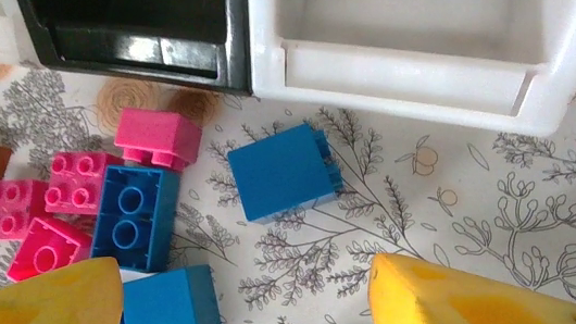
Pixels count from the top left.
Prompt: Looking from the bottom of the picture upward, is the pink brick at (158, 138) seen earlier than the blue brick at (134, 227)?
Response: no

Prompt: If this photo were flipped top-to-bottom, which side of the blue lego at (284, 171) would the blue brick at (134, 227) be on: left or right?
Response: left

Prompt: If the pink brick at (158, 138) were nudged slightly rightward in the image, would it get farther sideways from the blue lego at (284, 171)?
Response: no

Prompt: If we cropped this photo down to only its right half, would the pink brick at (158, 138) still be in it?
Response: no

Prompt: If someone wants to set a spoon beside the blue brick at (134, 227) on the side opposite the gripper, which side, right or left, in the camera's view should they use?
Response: left

